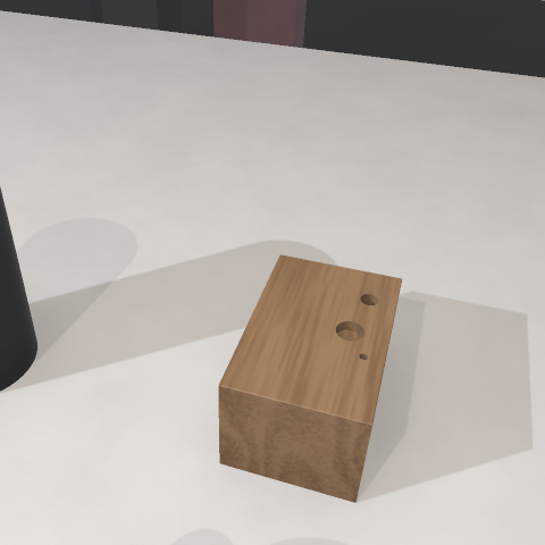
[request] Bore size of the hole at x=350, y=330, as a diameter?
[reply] ~0.014 m
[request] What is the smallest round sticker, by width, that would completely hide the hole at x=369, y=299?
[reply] ~0.010 m
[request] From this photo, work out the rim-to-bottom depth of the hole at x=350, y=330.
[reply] ~0.006 m
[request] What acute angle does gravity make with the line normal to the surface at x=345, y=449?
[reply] ~90 deg
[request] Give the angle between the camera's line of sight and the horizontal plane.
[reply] ~38 deg
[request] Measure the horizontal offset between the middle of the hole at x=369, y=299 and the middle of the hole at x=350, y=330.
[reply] ~0.028 m
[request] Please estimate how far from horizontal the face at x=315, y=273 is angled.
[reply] ~0 deg
